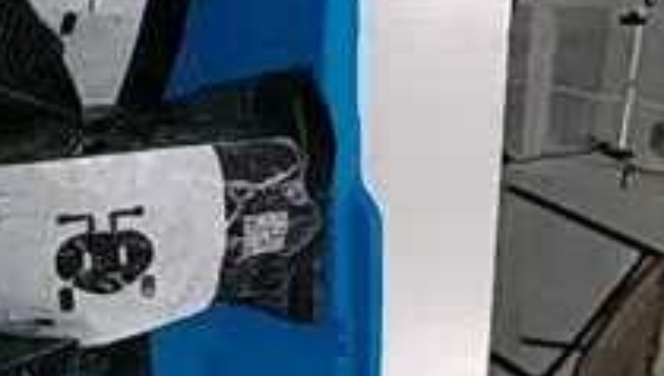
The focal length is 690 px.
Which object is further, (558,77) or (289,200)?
(558,77)

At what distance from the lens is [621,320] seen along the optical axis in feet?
4.83

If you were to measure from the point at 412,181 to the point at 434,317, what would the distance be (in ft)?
0.30

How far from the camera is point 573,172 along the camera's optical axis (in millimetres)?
1106

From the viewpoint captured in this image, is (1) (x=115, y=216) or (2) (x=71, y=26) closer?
(1) (x=115, y=216)

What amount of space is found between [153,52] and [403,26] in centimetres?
16.2

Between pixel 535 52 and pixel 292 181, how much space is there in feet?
3.36

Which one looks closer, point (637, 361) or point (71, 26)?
point (71, 26)

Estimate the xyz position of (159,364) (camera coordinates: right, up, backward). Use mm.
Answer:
(-72, -74, -277)

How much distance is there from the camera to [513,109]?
181.0 centimetres

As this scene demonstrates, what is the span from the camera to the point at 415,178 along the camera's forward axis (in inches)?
14.39

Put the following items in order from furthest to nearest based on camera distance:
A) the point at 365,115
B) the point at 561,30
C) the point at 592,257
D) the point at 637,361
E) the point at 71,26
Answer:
the point at 592,257 > the point at 561,30 > the point at 637,361 > the point at 365,115 > the point at 71,26

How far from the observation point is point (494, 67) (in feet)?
1.29

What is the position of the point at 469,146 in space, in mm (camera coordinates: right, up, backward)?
(77, 23, -392)

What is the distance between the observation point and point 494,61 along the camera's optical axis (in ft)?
1.28

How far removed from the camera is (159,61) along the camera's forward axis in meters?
0.21

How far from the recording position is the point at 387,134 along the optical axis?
0.34 m

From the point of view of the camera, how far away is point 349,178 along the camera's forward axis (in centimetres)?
22.8

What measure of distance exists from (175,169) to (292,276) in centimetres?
5.7

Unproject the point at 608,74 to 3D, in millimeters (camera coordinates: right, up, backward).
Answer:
(818, 336, -2088)

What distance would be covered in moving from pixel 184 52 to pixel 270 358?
122mm

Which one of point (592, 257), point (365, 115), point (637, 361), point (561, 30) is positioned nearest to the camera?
point (365, 115)
